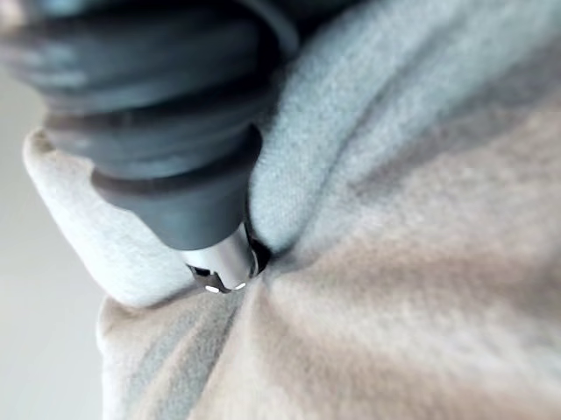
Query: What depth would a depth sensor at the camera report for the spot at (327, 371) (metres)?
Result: 0.063
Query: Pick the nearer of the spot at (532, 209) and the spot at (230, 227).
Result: spot at (532, 209)
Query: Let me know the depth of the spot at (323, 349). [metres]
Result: 0.066
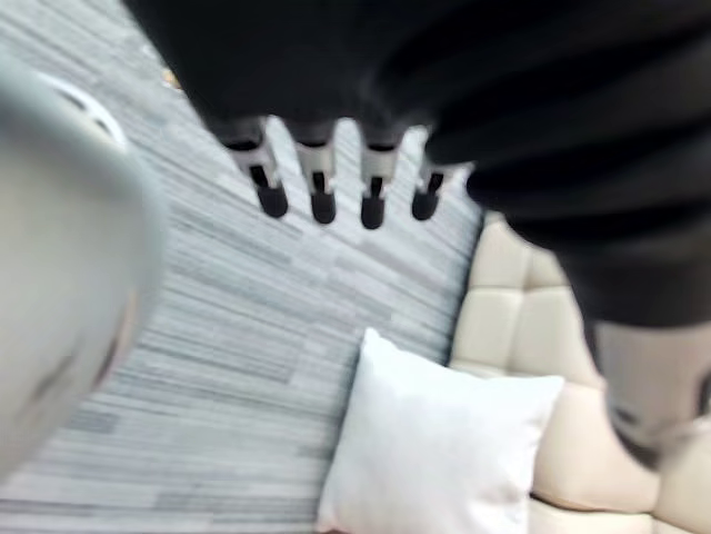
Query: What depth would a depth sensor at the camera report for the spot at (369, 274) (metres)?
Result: 0.736
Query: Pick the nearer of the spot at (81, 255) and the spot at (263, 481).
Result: spot at (81, 255)
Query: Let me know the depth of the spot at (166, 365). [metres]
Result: 0.503
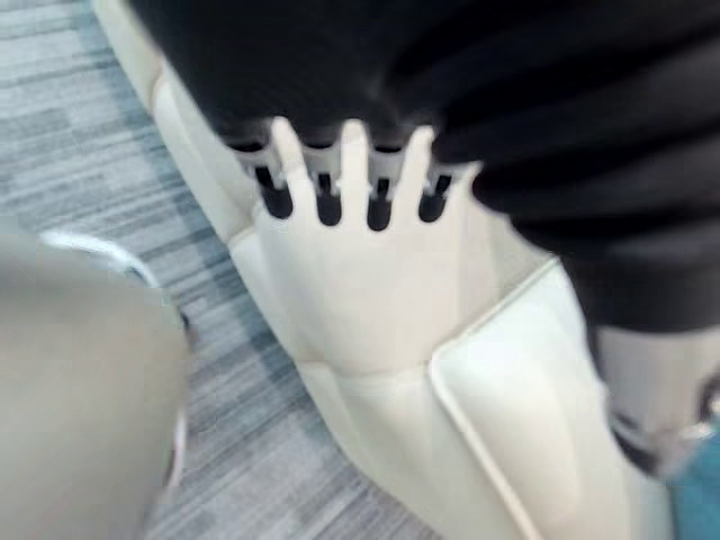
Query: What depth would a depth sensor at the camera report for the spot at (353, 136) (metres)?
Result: 0.287
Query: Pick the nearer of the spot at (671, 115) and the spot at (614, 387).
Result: spot at (671, 115)
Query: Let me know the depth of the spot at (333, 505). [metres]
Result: 0.631
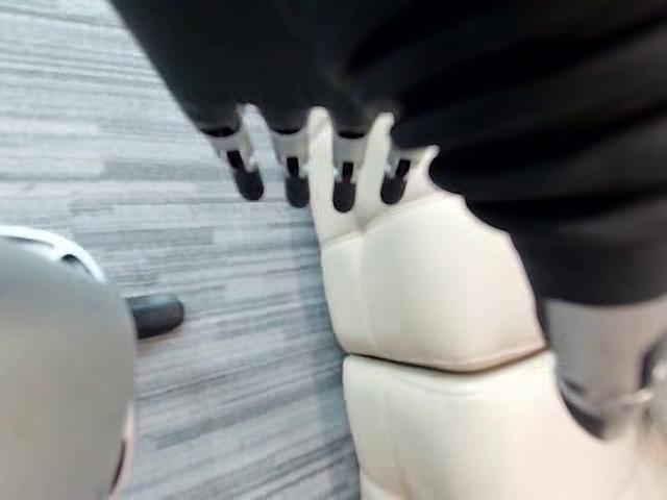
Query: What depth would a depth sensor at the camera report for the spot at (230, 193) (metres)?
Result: 0.605
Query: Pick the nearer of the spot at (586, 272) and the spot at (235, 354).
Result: spot at (586, 272)
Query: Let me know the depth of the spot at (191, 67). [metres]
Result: 0.065
